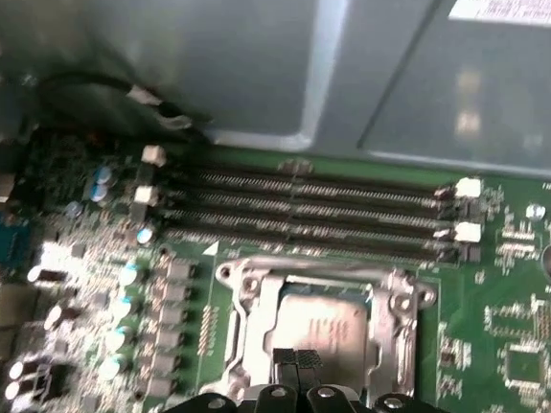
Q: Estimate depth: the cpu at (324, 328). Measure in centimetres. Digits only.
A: 16.9
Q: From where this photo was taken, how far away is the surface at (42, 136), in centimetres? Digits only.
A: 19.8
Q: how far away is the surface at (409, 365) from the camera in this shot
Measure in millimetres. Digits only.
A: 167
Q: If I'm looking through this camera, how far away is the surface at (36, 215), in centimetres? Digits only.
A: 18.9
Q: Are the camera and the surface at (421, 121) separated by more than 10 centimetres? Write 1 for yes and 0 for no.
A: 1
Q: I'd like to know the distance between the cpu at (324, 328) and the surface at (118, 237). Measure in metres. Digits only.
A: 0.108
